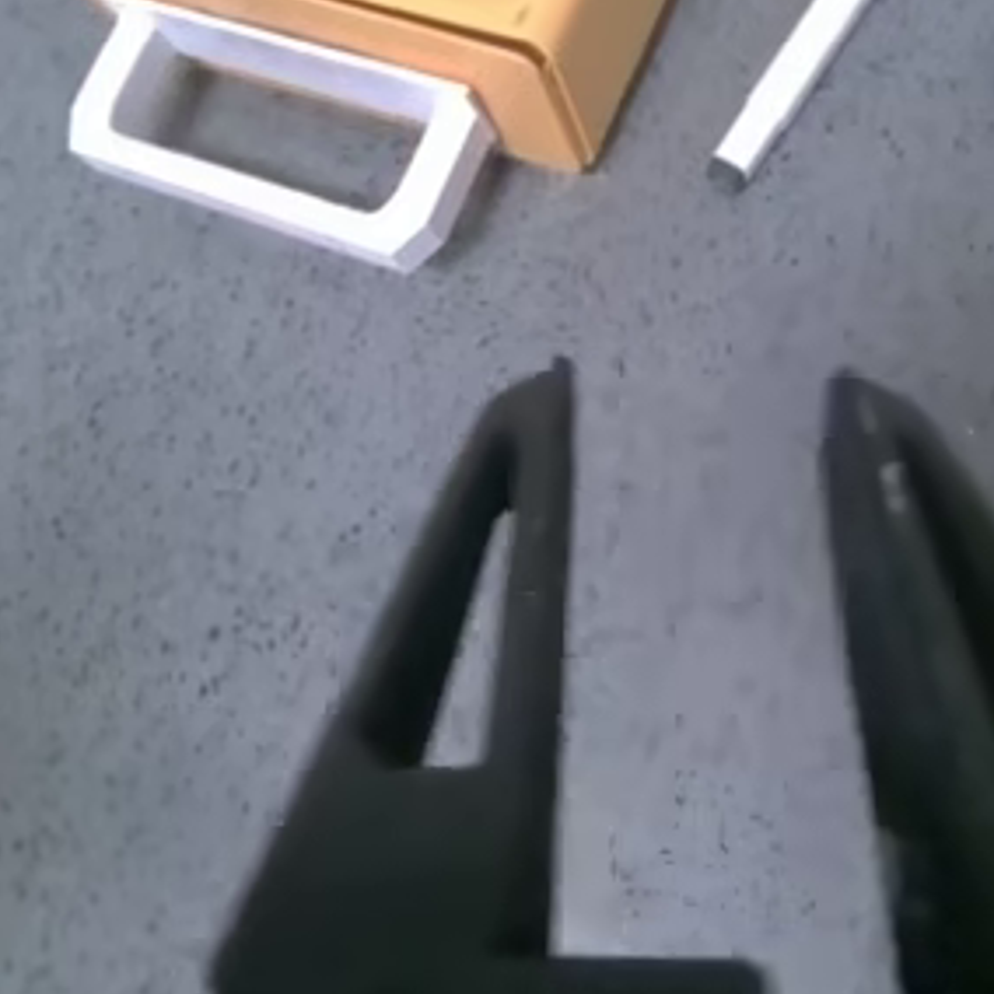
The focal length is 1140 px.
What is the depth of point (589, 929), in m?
0.332
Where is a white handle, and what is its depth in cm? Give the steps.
Position in the image: (155, 40)
Edge pixels: (255, 220), (303, 45)
Span in pixels = √((303 − 255)² + (220 − 45)²) = 181 px
True span ≈ 6.1 cm
Distance = focal length × true span / span in pixels = 1140 × 6.1 / 181 = 38.4 cm
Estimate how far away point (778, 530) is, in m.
0.353
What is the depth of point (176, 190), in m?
0.395
